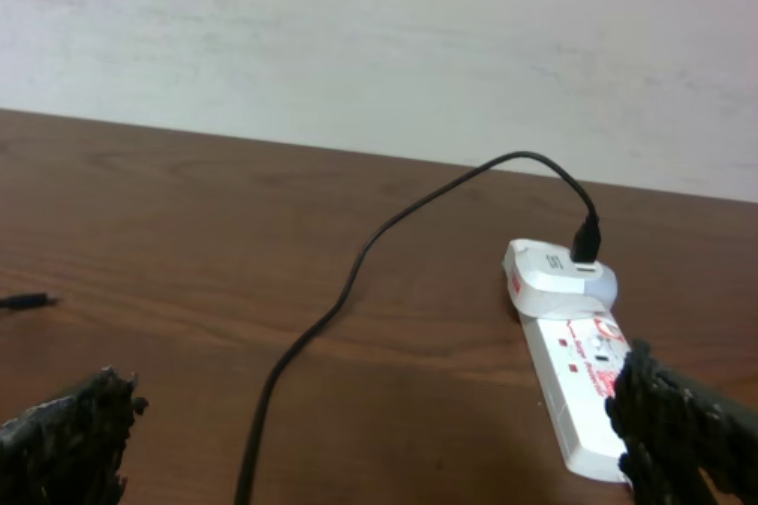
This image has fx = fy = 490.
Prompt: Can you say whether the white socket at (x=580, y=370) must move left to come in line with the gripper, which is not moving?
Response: Yep

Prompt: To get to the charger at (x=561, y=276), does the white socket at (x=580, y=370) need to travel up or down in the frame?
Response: up

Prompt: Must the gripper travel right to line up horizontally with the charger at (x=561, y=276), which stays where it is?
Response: Yep

